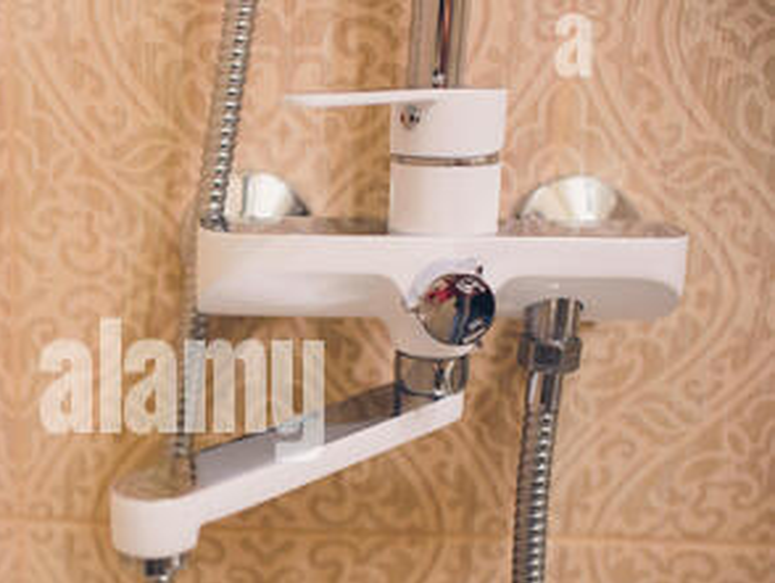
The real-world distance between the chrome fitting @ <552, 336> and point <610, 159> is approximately 10.3 cm.
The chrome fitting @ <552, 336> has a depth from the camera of 67.4 cm.
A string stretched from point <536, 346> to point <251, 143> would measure 16.9 cm.
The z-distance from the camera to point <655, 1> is 69.4 cm.
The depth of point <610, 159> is 71.3 cm.
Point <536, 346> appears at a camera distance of 68.4 cm.
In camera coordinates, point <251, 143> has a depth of 72.2 cm.
